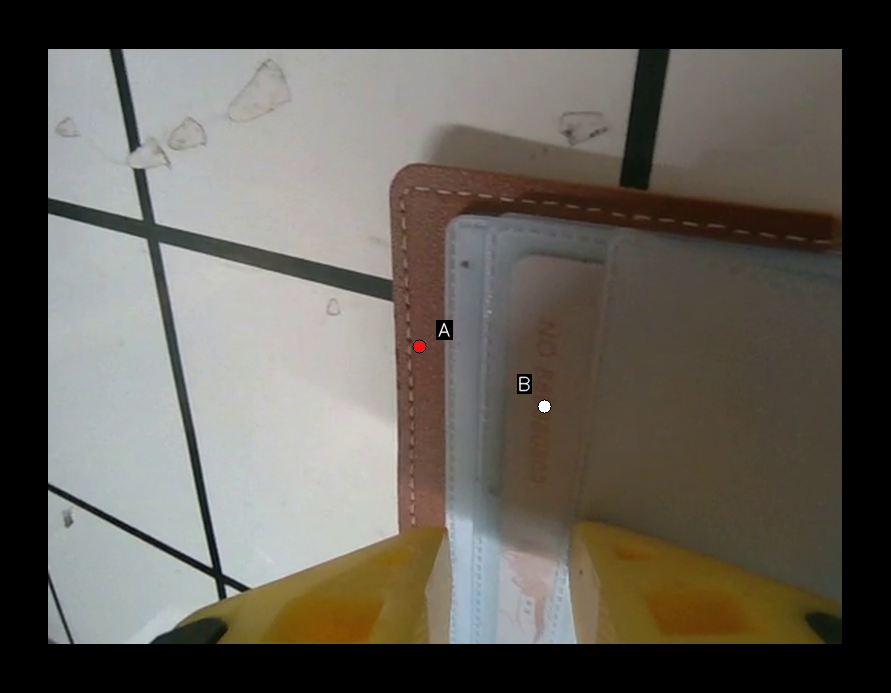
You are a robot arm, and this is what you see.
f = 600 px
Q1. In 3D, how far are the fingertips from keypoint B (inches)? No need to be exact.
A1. about 1 inch

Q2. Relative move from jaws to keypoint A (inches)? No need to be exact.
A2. 1 inch left, 1 inch up, 1 inch forward

